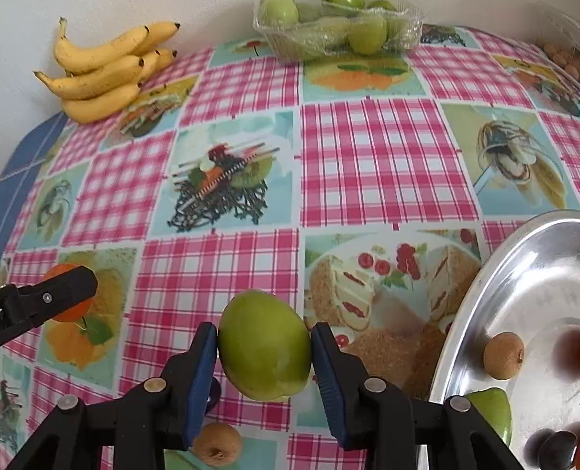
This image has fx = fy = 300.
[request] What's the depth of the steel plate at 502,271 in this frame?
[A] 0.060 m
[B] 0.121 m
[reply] [B]
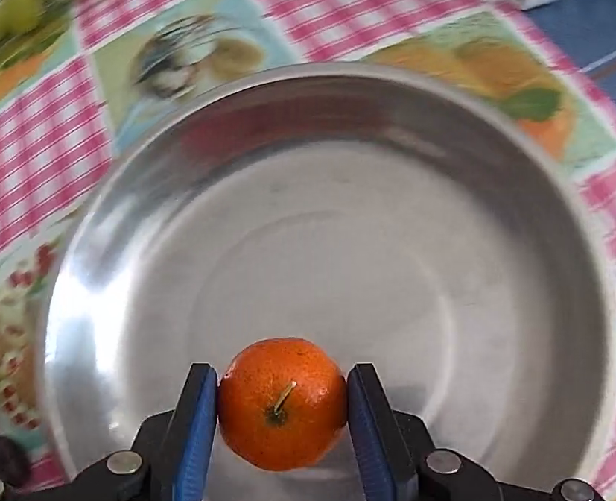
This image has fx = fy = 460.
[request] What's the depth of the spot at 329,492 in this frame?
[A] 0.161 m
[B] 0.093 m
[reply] [A]
